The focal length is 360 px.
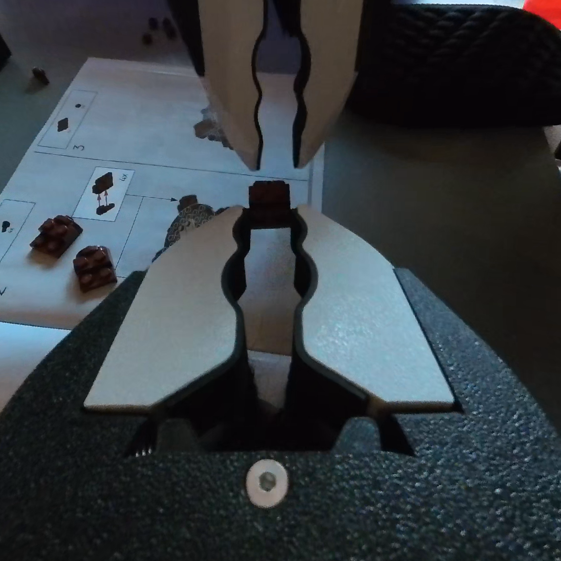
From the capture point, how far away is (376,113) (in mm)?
222

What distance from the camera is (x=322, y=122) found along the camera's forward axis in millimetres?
165

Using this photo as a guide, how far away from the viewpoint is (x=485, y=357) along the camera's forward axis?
2.97 inches

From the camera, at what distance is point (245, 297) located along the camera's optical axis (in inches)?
6.77

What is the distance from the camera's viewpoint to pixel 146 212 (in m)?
0.188

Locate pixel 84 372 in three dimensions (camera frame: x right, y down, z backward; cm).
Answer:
(-3.8, 1.7, -7.1)

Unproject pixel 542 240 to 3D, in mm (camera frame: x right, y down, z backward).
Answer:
(140, -24, -196)

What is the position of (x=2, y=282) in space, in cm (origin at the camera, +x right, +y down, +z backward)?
(-13.2, -0.1, -16.6)

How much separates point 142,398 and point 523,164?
9.81 inches

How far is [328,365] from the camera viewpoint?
73 mm

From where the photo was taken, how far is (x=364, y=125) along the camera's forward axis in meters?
0.226

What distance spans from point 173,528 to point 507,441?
52mm

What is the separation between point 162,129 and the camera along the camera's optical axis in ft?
0.702

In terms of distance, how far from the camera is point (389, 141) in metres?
0.221
